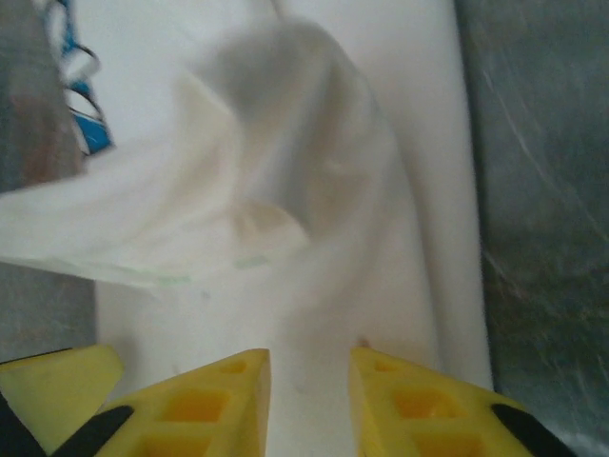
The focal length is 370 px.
1. Please tell me the depth of point 483,248 as seen from the camera.
10.0 centimetres
2. In this picture, how far from the camera is point 370,175?
10.0 centimetres
3. Find the distance between point 54,361 and the camera.
13.7 centimetres
4. From where this photo was taken, how far away is point 463,397?
6.6 centimetres
5. Is point 451,358 at less than 5.1 centimetres from the camera?
no
